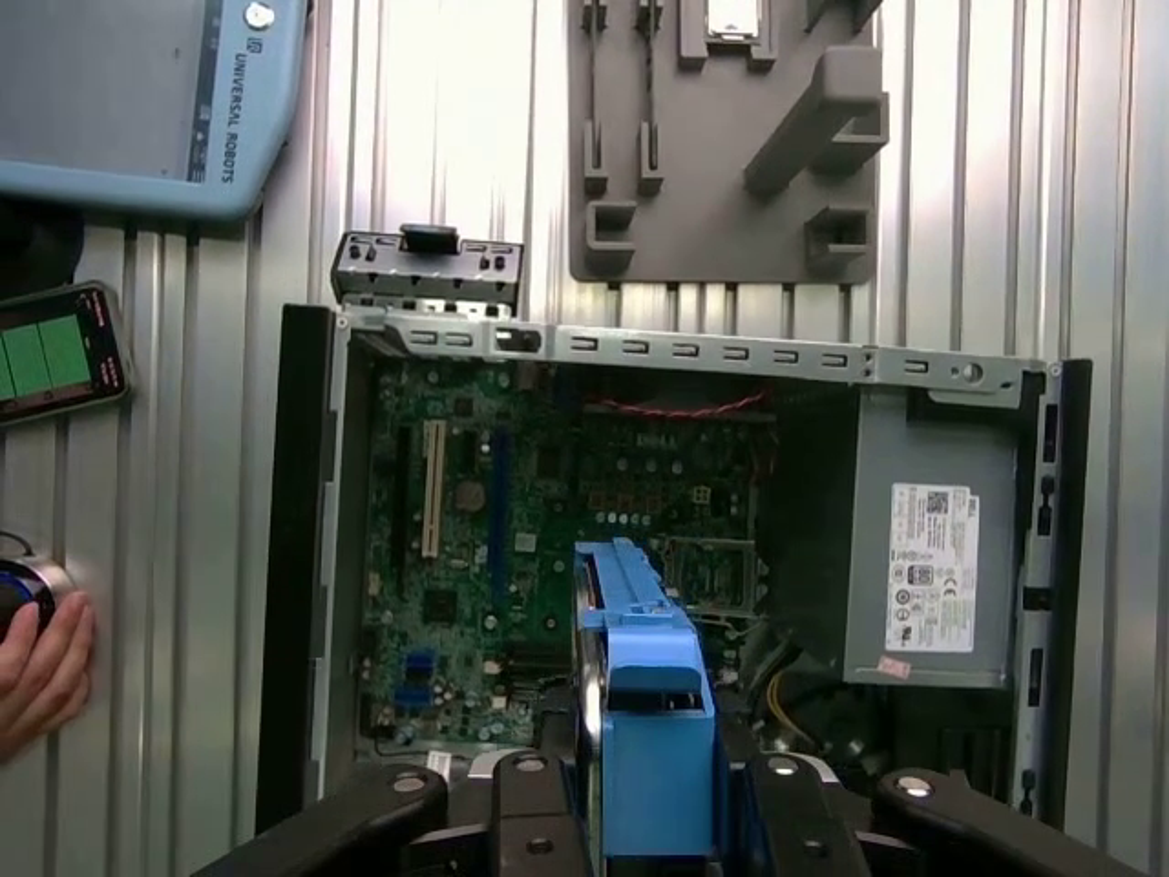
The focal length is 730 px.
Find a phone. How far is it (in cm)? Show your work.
Position in the image: (63, 355)
Edges: (43, 293), (68, 411)
Size in the image = sqrt((68 - 43)**2 + (411 - 293)**2) = 121 px
Actual size ~ 7.6 cm
Distance = focal length * actual size / size in the image = 730 * 7.6 / 121 = 45.9 cm
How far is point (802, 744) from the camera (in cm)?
47.6
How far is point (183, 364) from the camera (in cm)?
46.8
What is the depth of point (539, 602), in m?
0.463
